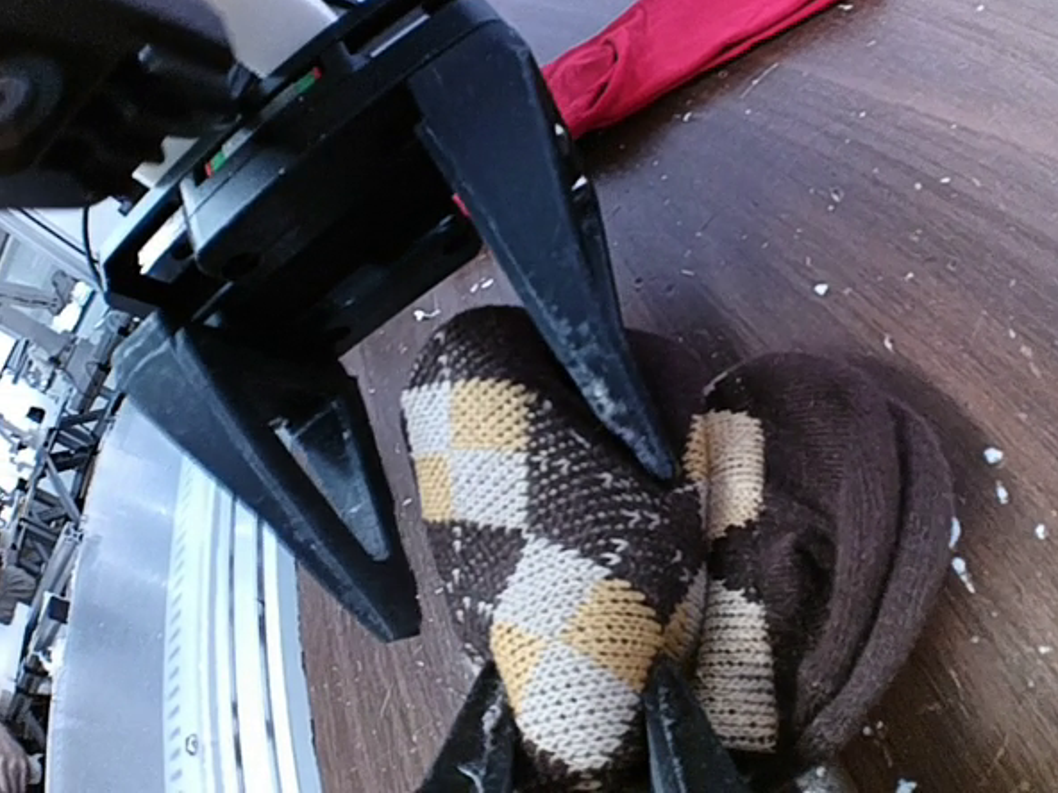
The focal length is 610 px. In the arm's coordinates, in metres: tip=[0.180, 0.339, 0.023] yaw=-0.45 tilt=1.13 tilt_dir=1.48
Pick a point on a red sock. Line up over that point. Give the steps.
Red sock: at (701, 20)
Spot straight below the gripper: (654, 689)
Offset right in the image ~ 0.048 m
Offset up in the image ~ 0.214 m
Image right, in the arm's axes = (cos(yaw), sin(yaw)) = (cos(-0.45), sin(-0.45)) = (0.900, -0.435)
Image up, in the arm's axes = (-sin(yaw), cos(yaw)) = (0.435, 0.900)
Move = offset right * image right + offset up * image up = 0.048 * (0.900, -0.435) + 0.214 * (0.435, 0.900) = (0.136, 0.172) m
Goal = tip + move = (0.180, 0.339) + (0.136, 0.172) = (0.316, 0.511) m
Length of the move = sqrt(0.136**2 + 0.172**2) = 0.219 m
Lined up before moving (within 0.02 m)? 0.219 >= 0.02, so no
